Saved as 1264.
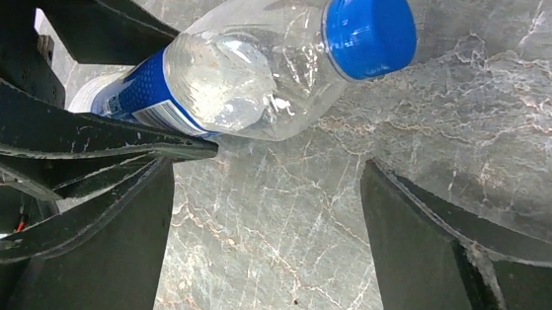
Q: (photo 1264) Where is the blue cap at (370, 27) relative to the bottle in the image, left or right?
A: right
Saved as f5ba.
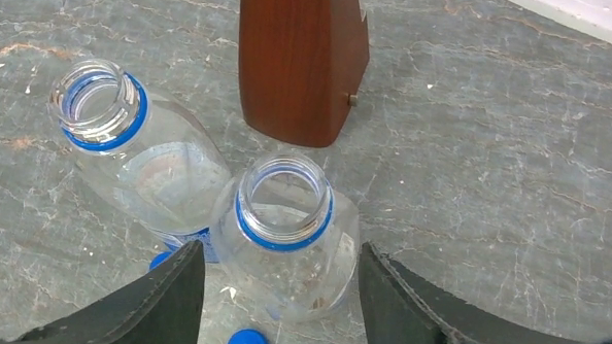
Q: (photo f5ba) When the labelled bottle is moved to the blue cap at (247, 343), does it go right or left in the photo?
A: right
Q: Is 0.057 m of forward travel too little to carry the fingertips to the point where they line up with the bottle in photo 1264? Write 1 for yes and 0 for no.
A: 0
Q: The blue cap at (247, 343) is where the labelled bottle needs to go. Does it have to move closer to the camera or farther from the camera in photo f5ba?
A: farther
